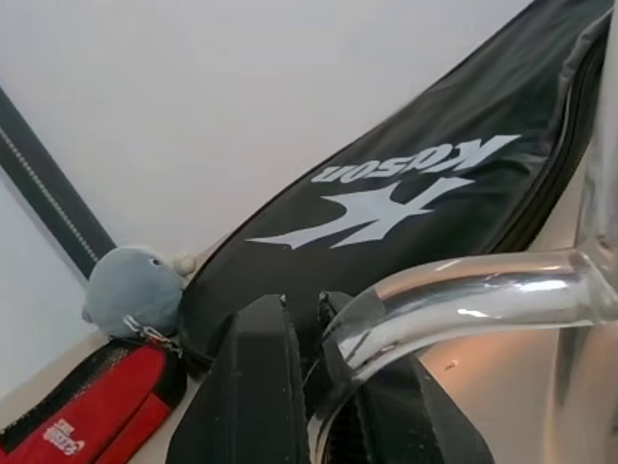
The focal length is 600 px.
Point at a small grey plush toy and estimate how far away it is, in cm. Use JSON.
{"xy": [134, 284], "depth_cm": 40.9}
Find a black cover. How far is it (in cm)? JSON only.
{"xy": [477, 158], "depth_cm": 34.2}
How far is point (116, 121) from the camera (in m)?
0.702
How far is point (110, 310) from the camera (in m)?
0.414
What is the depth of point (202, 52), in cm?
72.1
